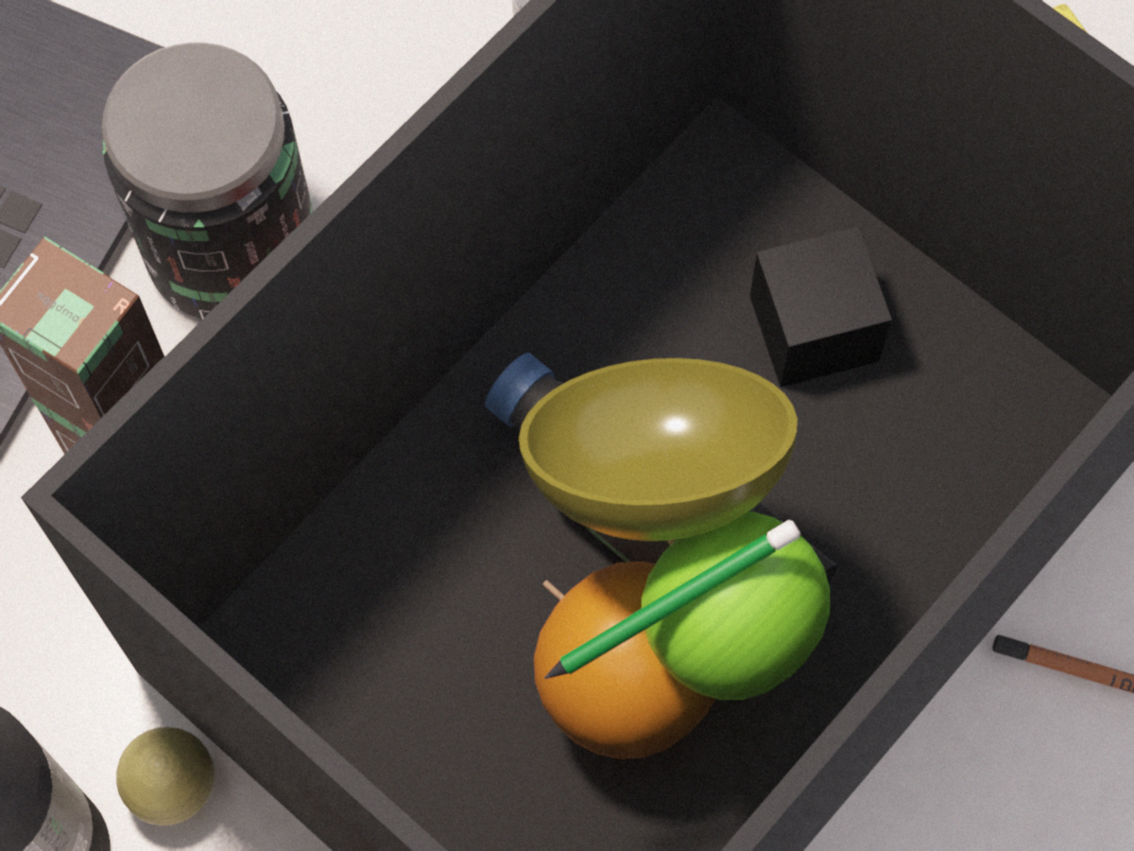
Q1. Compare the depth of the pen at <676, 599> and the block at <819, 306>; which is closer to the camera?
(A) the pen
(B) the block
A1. A

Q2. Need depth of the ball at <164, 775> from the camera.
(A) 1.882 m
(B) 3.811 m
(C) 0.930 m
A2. C

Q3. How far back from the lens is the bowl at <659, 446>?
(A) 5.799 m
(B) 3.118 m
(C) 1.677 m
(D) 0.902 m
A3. D

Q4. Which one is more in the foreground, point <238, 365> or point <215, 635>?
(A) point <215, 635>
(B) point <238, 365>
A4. B

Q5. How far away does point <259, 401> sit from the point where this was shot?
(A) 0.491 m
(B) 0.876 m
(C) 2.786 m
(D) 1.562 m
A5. B

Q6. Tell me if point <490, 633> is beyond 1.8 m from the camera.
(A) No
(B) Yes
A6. A

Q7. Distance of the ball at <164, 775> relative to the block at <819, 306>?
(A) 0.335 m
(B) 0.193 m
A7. A

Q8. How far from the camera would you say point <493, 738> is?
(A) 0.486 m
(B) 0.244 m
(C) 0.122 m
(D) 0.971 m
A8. D

